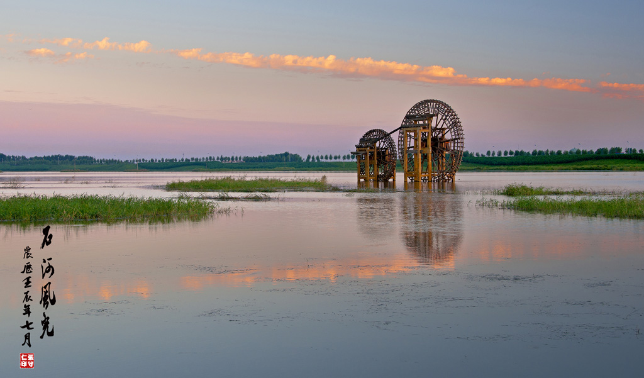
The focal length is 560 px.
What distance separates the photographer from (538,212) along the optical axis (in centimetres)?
2558

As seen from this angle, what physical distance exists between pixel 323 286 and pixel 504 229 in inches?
433

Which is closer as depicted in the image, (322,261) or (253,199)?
(322,261)

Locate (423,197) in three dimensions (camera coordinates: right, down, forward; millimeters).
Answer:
(6780, 546, 37312)

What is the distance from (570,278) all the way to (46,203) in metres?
22.2

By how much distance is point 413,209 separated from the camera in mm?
27859

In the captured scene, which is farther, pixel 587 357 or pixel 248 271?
pixel 248 271

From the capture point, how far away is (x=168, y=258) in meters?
13.8

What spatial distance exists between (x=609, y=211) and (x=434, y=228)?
8876 millimetres

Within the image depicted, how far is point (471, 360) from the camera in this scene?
6.67 meters

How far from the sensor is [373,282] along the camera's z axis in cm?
1066

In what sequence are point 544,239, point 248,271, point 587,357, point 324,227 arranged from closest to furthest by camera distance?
point 587,357 → point 248,271 → point 544,239 → point 324,227

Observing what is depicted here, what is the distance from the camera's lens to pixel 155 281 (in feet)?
36.1

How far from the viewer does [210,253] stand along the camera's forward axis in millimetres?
14484

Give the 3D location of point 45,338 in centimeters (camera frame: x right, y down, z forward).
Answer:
(-377, 204, 763)

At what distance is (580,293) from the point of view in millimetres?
9711

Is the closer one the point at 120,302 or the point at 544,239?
the point at 120,302

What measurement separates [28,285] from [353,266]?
6.44 metres

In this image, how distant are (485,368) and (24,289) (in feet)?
27.3

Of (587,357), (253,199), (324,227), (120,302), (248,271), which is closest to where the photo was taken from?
(587,357)

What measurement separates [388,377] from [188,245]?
1067cm

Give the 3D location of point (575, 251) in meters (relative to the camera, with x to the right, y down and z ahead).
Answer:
(6.47, 1.59, 14.28)

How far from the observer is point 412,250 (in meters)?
14.6
